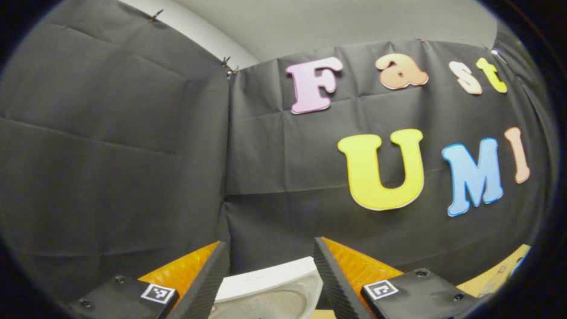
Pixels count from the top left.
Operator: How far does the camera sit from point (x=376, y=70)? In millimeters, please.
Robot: roughly 753 mm
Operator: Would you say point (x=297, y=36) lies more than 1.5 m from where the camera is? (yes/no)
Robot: yes
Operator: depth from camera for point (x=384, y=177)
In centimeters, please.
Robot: roughly 64.2 cm
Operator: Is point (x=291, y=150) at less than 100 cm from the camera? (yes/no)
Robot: yes
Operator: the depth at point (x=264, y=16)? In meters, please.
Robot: roughly 1.689 m
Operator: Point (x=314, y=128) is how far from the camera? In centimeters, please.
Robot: roughly 80.4 cm
